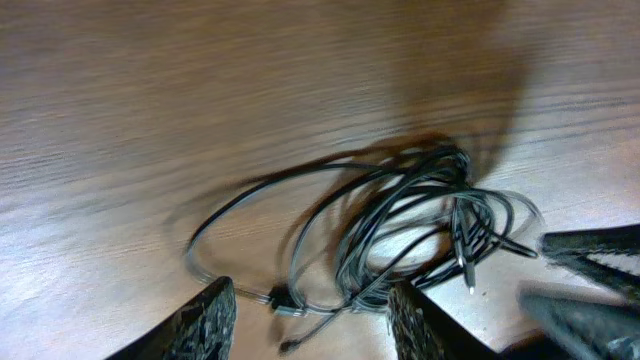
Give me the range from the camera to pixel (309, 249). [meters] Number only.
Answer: 0.200
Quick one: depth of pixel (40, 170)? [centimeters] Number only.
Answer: 12.9
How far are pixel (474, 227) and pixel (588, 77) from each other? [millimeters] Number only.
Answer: 113
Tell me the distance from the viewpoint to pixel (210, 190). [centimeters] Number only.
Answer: 15.7
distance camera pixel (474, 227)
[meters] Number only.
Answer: 0.226
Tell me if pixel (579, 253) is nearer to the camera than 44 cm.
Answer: Yes.
